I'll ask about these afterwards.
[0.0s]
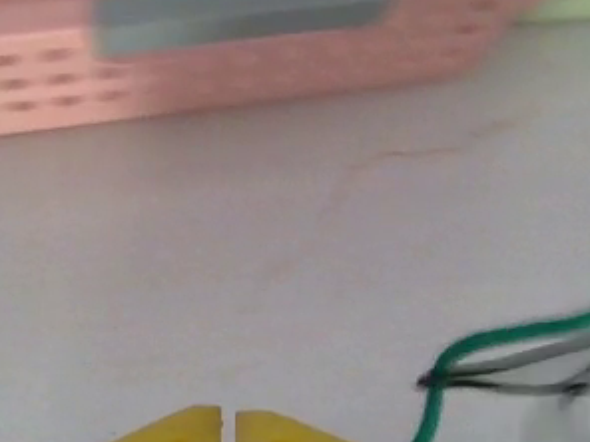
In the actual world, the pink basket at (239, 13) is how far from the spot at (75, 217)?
Best guess: 10.0 centimeters.

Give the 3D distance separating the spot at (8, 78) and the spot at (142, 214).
The distance is about 6.5 centimeters.

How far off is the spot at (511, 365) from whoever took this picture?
The depth is 26.3 centimeters.

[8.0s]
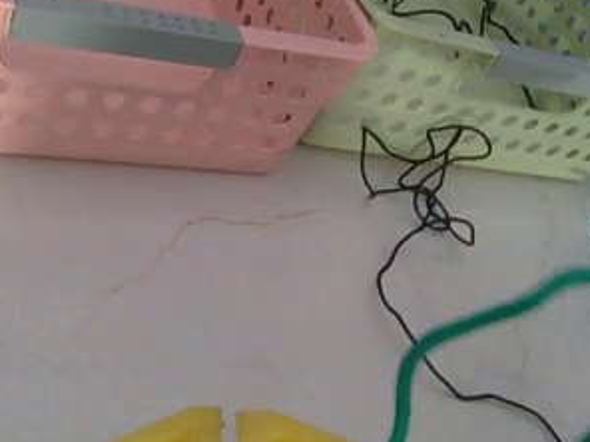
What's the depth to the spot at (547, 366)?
Its depth is about 35.3 centimeters.

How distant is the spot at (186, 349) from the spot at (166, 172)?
approx 8.6 centimeters

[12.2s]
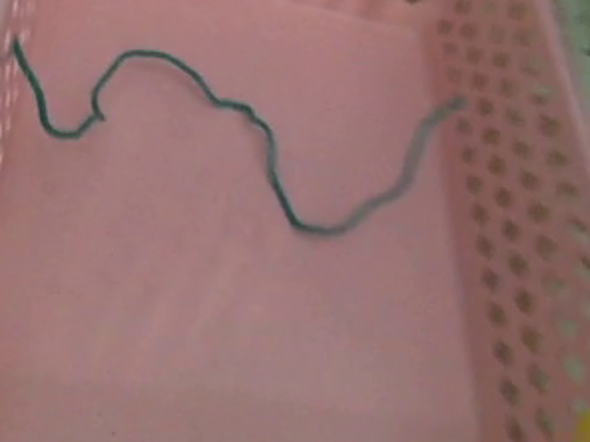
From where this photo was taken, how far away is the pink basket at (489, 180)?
The depth is 33.4 centimeters.

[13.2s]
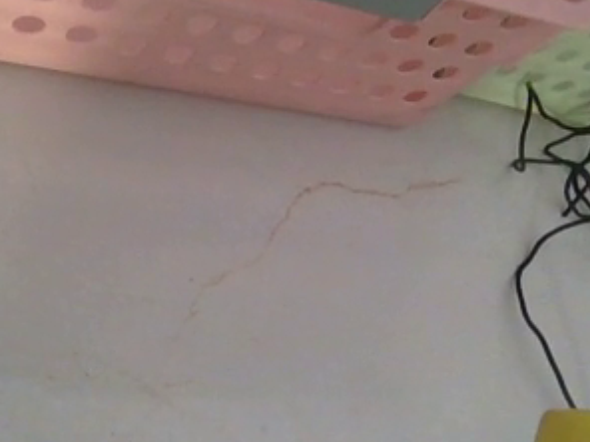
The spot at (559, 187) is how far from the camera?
Roughly 32.5 centimeters.

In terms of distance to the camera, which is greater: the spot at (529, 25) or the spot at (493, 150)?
The spot at (493, 150).

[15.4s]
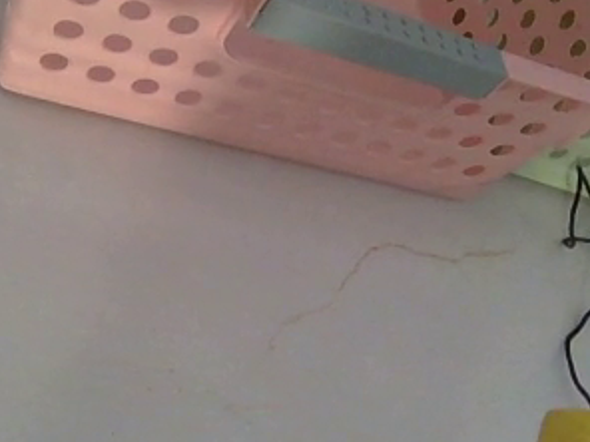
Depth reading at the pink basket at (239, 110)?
Estimated at 25.4 centimeters.

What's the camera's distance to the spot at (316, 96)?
About 24.9 centimeters.

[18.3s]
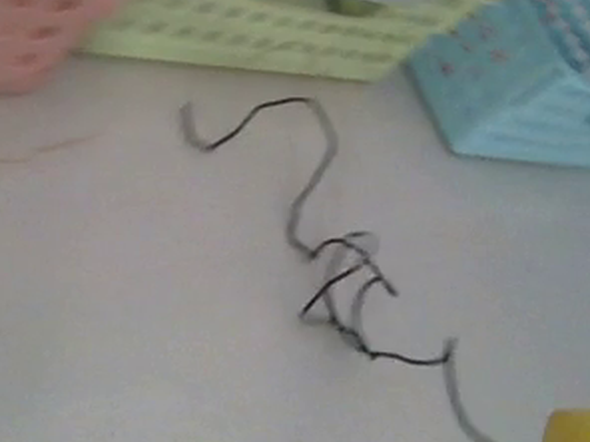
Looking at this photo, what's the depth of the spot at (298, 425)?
It's 28.3 centimeters away.

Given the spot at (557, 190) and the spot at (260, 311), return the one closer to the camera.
The spot at (260, 311) is closer to the camera.

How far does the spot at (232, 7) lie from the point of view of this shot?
30.8 centimeters.

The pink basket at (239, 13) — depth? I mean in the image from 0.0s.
Approximately 19.9 centimeters.

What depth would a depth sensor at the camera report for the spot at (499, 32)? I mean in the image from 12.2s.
Around 34.3 centimeters.

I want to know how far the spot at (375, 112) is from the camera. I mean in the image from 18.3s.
42.2 centimeters or so.

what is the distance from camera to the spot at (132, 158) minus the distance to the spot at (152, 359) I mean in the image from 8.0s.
About 4.9 centimeters.

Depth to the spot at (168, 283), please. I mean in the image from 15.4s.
I'd estimate 23.9 centimeters.

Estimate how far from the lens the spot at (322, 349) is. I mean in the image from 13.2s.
Approximately 23.4 centimeters.

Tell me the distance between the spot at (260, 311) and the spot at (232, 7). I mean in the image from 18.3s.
About 12.0 centimeters, straight-line.

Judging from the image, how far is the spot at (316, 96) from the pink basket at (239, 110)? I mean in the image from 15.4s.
The distance is about 2.5 centimeters.

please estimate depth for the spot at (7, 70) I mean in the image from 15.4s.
The camera is 23.0 centimeters from the spot at (7, 70).

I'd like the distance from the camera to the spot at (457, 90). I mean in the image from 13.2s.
Estimated at 26.9 centimeters.

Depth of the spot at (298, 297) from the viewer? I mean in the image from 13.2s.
Maybe 23.7 centimeters.

